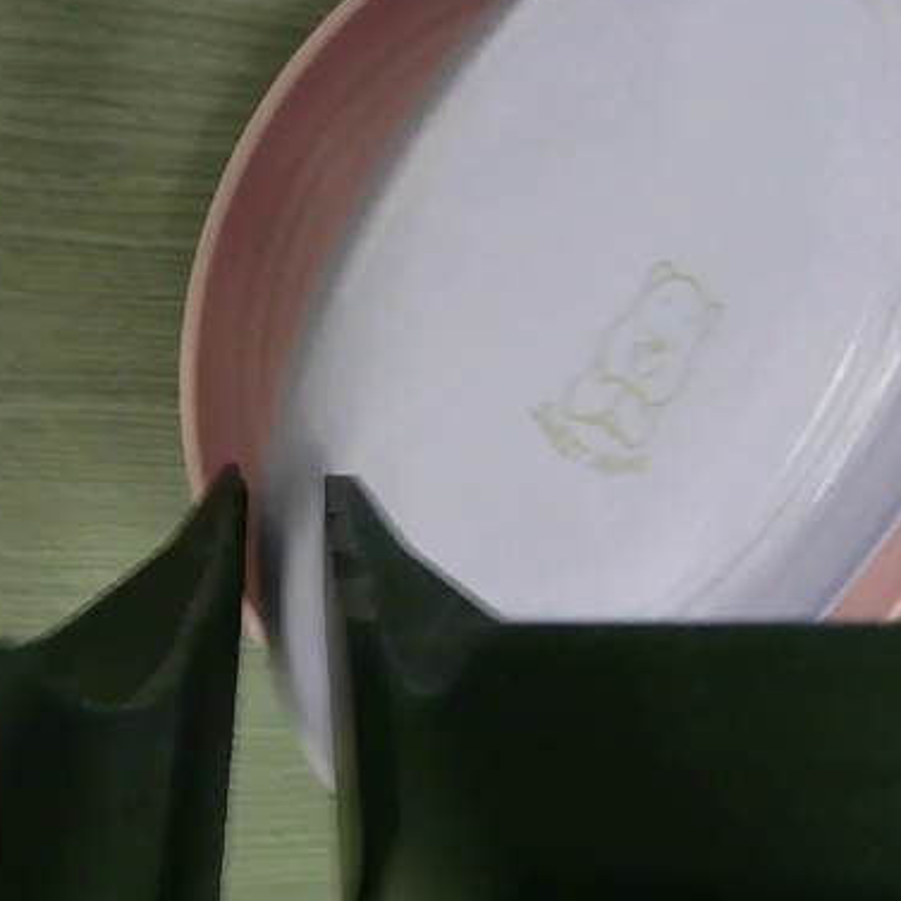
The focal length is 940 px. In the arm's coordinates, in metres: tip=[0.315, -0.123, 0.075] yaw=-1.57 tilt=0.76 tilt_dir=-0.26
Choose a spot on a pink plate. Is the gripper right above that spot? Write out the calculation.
Pink plate: pixel (304, 154)
Spot straight below the gripper: (289, 488)
Gap right in the picture ≈ 0.010 m
Gap up in the picture ≈ 0.054 m
Picture right, in the arm's axes = (cos(yaw), sin(yaw)) = (cos(-1.57), sin(-1.57)) = (0.001, -1.000)
Picture up, in the arm's axes = (-sin(yaw), cos(yaw)) = (1.000, 0.001)
Move = gap right × picture right + gap up × picture up = 0.010 × (0.001, -1.000) + 0.054 × (1.000, 0.001) = (0.054, -0.010) m
New position = tip + move = (0.315, -0.123) + (0.054, -0.010) = (0.369, -0.133) m
Distance to move = √(0.054² + (-0.010)²) = 0.055 m
Lined up (within 0.02 m)? 0.055 ≥ 0.02, so no
